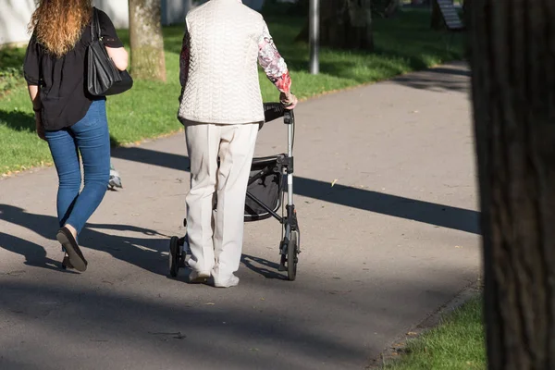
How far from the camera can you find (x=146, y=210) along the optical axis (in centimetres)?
1773

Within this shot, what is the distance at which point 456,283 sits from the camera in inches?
531

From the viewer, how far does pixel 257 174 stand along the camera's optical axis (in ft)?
43.7

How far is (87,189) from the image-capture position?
13.9m

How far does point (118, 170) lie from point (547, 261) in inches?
630

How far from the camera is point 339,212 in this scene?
17.8 m

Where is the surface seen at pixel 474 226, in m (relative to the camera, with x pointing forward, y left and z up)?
(16.87, -1.45, -0.30)

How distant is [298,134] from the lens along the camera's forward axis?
26203mm

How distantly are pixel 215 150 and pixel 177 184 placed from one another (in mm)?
7553

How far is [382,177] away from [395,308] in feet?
27.7

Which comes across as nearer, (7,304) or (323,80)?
(7,304)

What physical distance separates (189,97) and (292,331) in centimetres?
169

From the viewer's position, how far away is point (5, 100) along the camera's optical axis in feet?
99.2

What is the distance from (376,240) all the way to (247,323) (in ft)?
13.9

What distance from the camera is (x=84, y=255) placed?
14836 mm

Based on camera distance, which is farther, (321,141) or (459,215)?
(321,141)

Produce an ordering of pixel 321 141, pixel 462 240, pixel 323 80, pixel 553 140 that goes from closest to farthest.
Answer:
1. pixel 553 140
2. pixel 462 240
3. pixel 321 141
4. pixel 323 80

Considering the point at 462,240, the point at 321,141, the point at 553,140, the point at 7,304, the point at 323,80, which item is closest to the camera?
the point at 553,140

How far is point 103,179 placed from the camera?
14.0 m

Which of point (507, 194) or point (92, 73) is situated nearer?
point (507, 194)

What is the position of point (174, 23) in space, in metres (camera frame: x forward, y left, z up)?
(68.06, 3.06, 4.79)

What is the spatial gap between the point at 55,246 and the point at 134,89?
1715cm

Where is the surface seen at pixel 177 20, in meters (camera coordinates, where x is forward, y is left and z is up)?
(69.25, 3.03, 4.96)
